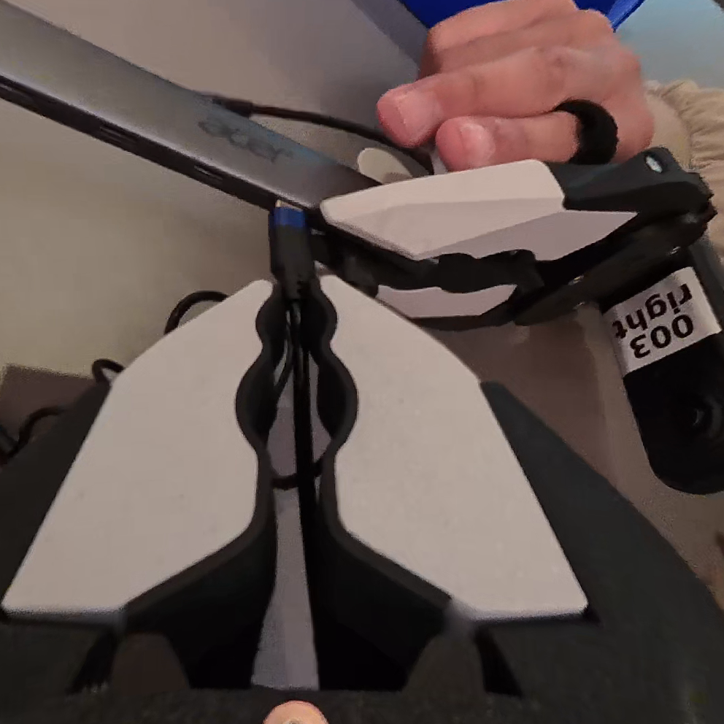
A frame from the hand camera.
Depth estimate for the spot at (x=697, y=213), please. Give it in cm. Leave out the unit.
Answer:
21.1
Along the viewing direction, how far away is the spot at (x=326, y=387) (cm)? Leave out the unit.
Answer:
10.3
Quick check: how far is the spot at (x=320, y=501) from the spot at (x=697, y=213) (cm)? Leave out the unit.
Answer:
19.2
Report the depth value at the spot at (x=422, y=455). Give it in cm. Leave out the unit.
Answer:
8.4
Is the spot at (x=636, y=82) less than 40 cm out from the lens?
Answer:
Yes.
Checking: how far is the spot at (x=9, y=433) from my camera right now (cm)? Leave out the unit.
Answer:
18.4
